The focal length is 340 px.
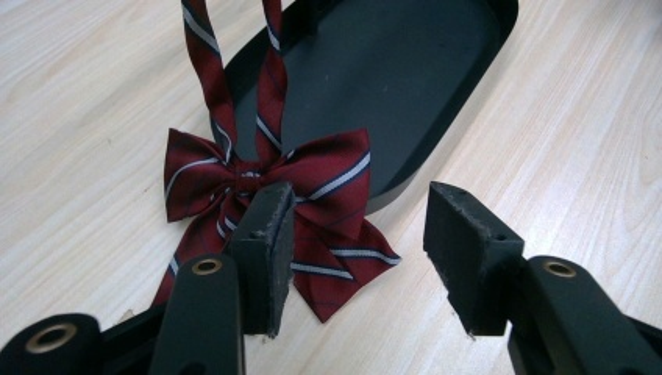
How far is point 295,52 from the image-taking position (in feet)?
0.926

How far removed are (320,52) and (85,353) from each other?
10.72 inches

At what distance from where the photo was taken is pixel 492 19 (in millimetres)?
309

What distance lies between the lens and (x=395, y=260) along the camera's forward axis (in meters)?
0.189

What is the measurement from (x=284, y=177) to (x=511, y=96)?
209 millimetres

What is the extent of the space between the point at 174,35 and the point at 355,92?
168mm

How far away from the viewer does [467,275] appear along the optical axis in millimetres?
79

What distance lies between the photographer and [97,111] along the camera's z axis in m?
0.256

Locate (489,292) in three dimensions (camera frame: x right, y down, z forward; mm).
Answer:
(35, 23, 74)

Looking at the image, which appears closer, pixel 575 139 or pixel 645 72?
pixel 575 139

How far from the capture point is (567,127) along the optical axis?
0.263 meters

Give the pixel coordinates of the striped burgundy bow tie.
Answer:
(333, 185)

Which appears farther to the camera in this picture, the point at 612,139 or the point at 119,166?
the point at 612,139

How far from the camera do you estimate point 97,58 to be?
278 millimetres

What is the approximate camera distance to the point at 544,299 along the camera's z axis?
0.198 ft

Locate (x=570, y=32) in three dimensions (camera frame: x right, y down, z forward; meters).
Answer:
(0.221, -0.144, 0.311)

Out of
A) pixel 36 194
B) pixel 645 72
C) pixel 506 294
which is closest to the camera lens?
pixel 506 294

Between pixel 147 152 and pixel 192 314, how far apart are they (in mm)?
220
